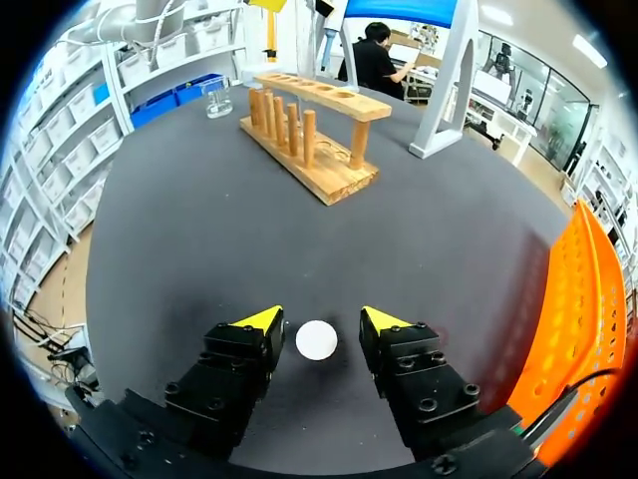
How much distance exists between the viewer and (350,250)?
164 millimetres

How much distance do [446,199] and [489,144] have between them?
329.2 cm

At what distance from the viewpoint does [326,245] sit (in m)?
0.167

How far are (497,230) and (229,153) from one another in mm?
353

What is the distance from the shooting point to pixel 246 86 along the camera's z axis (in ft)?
1.733

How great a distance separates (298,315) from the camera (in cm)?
13.2

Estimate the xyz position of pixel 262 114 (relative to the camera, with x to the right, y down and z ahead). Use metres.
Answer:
(-0.082, -0.160, 0.244)

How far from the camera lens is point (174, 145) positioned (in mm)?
291

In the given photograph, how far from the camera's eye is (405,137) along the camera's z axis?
0.291m

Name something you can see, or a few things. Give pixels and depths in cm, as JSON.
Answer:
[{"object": "small white stopper", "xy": [317, 340], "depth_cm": 9.8}]

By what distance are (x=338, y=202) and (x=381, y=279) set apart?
0.085 meters

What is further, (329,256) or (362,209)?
(362,209)

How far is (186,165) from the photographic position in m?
0.244

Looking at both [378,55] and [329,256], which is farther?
[378,55]

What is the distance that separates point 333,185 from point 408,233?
80 millimetres

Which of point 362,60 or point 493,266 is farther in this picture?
point 362,60

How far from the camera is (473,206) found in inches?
7.88

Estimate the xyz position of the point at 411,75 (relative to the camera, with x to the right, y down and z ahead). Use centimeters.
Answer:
(76.0, -136.0, 132.5)
